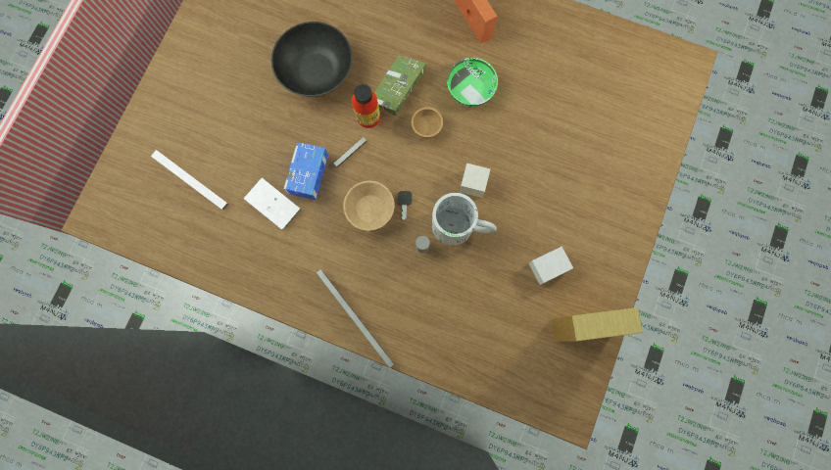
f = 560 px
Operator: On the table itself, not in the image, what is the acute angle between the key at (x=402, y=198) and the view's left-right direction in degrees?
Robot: about 87 deg
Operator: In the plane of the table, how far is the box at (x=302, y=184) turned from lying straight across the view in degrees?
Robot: about 77 deg
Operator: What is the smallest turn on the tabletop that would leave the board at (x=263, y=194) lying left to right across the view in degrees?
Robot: about 39 deg
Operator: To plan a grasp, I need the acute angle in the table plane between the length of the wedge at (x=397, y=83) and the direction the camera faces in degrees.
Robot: about 33 deg
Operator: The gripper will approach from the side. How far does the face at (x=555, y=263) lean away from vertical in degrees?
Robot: about 90 deg
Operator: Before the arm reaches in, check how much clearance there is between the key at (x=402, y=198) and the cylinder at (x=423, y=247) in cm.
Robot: about 4.7 cm
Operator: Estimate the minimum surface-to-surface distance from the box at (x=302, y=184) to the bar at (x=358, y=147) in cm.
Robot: about 1.5 cm
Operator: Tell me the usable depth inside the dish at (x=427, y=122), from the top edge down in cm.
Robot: about 1.7 cm
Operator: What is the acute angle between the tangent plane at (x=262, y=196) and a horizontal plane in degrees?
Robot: about 0 deg
